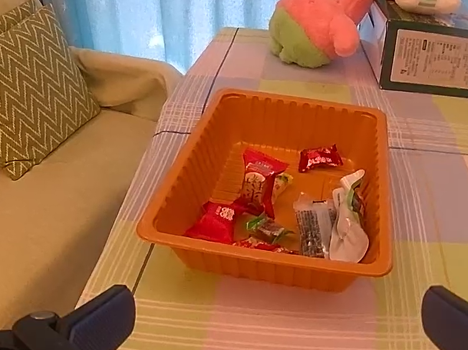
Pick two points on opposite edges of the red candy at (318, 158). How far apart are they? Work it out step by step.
True size ≈ 5.0 cm
Edge pixels: (299, 161), (339, 155)
Size in pixels = √((339 − 299)² + (161 − 155)²) = 40 px
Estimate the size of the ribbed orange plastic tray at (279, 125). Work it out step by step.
True size ≈ 21.5 cm
Edge pixels: (168, 172), (390, 205)
Size in pixels = √((390 − 168)² + (205 − 172)²) = 224 px
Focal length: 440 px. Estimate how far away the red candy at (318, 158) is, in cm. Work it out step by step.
Distance from the camera = focal length × true size ÷ size in pixels = 440 × 5.0 ÷ 40 = 55.0 cm
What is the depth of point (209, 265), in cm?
39.3
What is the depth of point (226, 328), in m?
0.363
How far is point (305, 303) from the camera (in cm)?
38.9
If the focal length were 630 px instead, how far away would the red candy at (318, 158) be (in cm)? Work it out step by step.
Distance from the camera = focal length × true size ÷ size in pixels = 630 × 5.0 ÷ 40 = 78.8 cm
